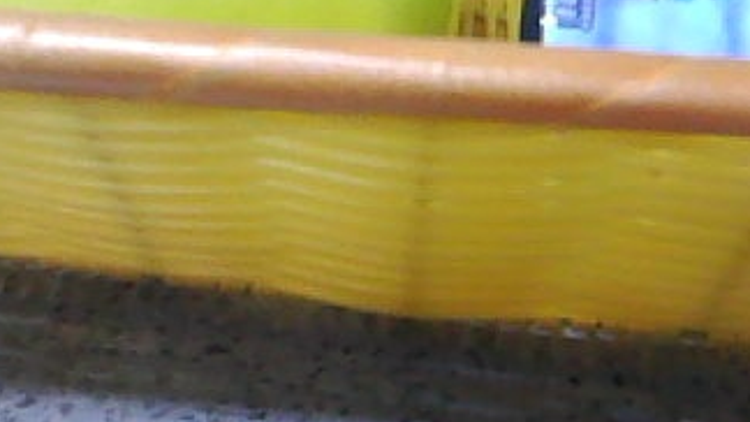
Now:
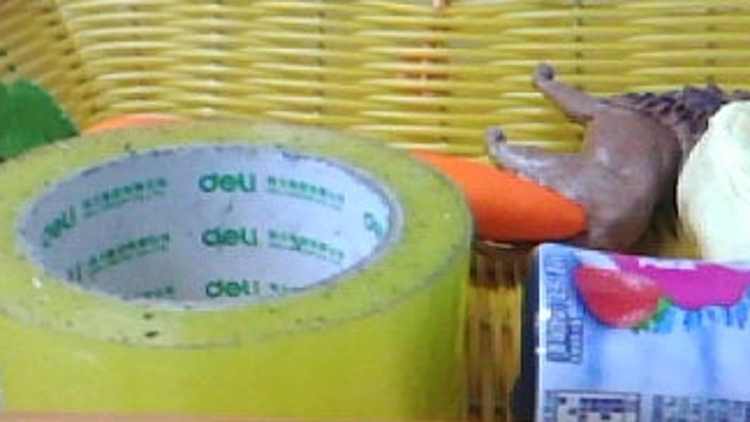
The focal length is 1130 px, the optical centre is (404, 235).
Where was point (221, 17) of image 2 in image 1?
out of view
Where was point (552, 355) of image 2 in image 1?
[560, 21]
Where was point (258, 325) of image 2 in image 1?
out of view
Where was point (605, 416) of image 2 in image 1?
hidden
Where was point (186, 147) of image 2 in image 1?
out of view
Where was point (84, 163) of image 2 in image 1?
out of view
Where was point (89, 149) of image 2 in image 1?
out of view
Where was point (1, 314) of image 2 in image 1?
out of view
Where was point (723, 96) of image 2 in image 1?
out of view
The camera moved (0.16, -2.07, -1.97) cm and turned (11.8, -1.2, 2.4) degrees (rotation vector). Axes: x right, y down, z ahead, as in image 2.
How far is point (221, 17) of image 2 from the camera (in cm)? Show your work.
In image 1: out of view, so can't triangulate
Depth ≈ 40.3 cm
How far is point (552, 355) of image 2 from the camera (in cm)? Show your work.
In image 1: (560, 21)
Lens distortion: small
Corrected for the turn = (560, 21) rotated by (-11.8, 1.2, -2.4) degrees = (577, 249)
Shift in y = 249 − 355 = -106 px
Pixels from centre = 249 − 235 = 14 px
Depth = (focal length × move down − pixels from centre × move ahead) / shift = (1130 × (-2.07) − 14 × (-1.97)) / (-106) = (-2339.1 − (-27.58)) / (-106) = -2311.52 / (-106) = 21.8 cm
